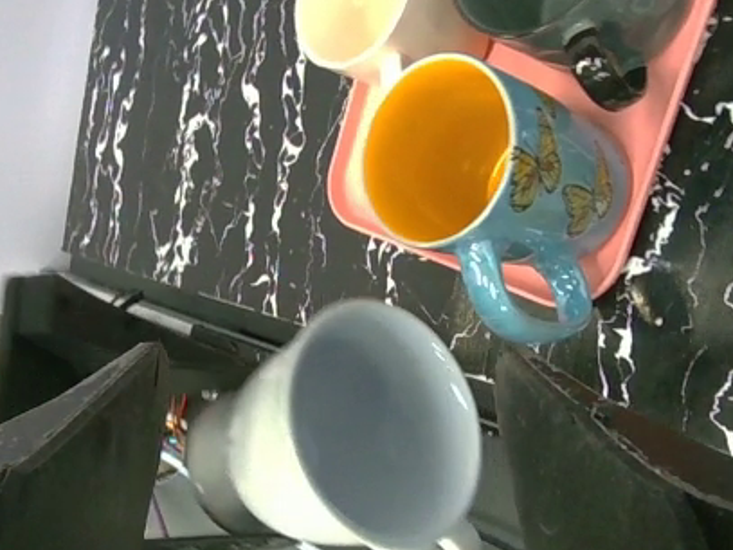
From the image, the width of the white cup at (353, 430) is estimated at 88 mm.
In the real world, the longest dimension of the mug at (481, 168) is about 121 mm.
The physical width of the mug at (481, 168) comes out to 81 mm.
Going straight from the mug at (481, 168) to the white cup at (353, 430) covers 201 mm.
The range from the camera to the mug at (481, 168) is 392 mm.
